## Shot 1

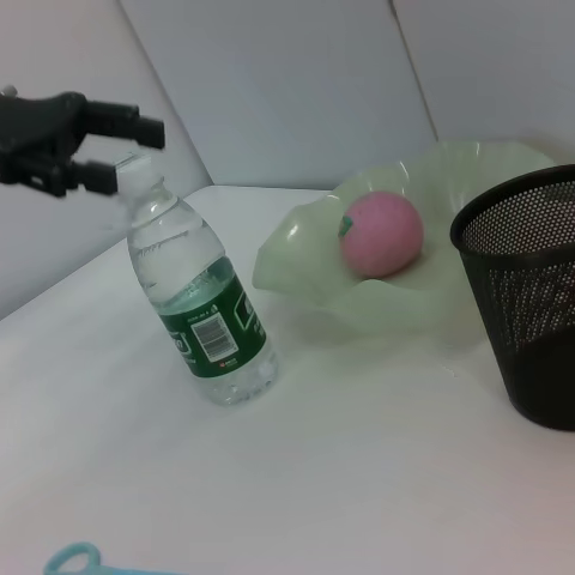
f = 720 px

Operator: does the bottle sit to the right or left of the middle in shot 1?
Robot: Left
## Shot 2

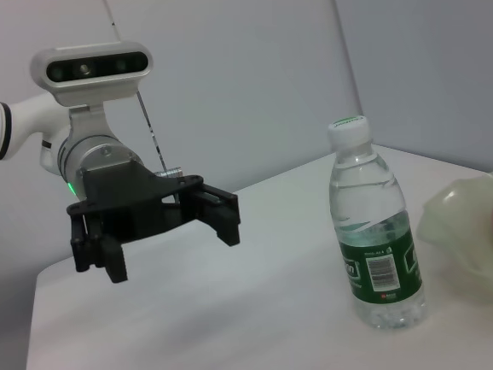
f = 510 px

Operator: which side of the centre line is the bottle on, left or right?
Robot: Right
